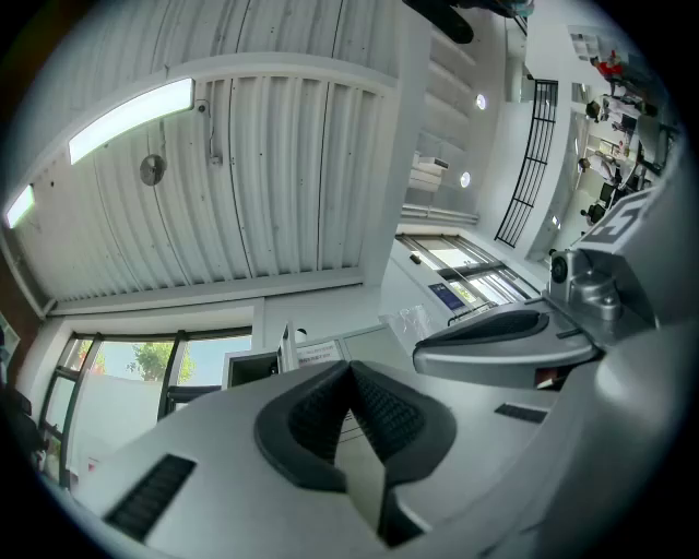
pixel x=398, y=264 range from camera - 2.36 m
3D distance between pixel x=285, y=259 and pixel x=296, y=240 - 0.24 m
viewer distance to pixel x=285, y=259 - 1.61 m
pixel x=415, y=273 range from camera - 2.21 m
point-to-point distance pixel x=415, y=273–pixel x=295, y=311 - 1.65 m
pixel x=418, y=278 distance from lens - 2.11 m
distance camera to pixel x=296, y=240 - 1.53 m
